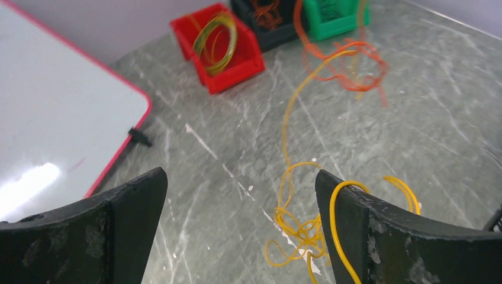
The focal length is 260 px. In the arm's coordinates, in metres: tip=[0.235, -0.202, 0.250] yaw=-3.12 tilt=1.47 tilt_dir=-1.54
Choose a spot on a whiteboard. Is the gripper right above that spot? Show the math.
Whiteboard: pixel (72, 109)
Going straight down, the gripper lands at: (260, 252)
Offset right in the image ≈ -0.281 m
Offset up in the image ≈ 0.189 m
Image right, in the arm's axes = (cos(yaw), sin(yaw)) = (cos(-3.12), sin(-3.12)) = (-1.000, -0.022)
Image up, in the arm's axes = (-sin(yaw), cos(yaw)) = (0.022, -1.000)
Move = offset right * image right + offset up * image up = -0.281 * (-1.000, -0.022) + 0.189 * (0.022, -1.000) = (0.285, -0.183) m
New position = tip + move = (0.235, -0.202) + (0.285, -0.183) = (0.520, -0.385) m
Distance to move = sqrt(0.285^2 + (-0.183)^2) = 0.339 m
Lined up (within 0.02 m)? 0.339 >= 0.02, so no
